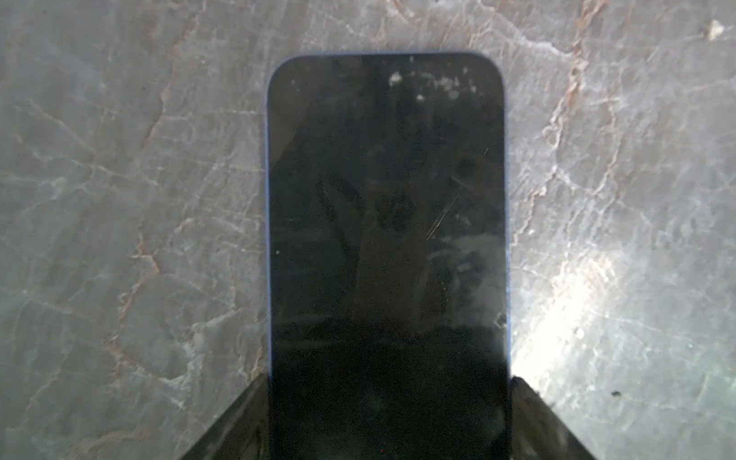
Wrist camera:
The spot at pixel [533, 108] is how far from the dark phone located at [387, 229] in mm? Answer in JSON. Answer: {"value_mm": 58}
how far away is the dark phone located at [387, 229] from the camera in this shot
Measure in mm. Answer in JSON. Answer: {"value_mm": 90}
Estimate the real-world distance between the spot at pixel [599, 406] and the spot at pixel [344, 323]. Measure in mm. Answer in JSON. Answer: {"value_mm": 86}
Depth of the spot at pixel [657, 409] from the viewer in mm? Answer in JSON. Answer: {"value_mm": 94}
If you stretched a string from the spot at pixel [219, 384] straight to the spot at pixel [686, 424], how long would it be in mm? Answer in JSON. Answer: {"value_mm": 153}
